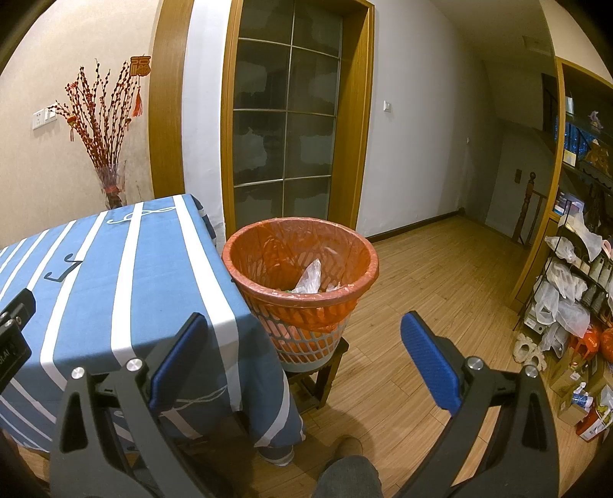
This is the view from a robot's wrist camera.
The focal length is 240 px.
Input: What's the 3D distance pixel (467, 231) to pixel (372, 184)? Round it. Reply in plain English.
Output: It's about 197 centimetres.
Input: Tell me the distance from the camera to pixel (467, 231). Round it. Reply in plain English.
Output: Maybe 271 centimetres.
Input: I want to know how far pixel (486, 255) is from pixel (246, 391). Round it. Reply in plain English.
Output: Best guess: 280 centimetres.
Input: Which lies at the greater depth: pixel (373, 399) or pixel (486, 255)? Reply in plain English.
Output: Pixel (486, 255) is further.
Input: Quick one: depth of pixel (180, 173)? Round it. Reply in plain English.
Output: Maybe 97 centimetres.
Input: Report the point-to-point distance between pixel (180, 173) and pixel (190, 169). Round it. Reply in plain English.
Output: 6 centimetres
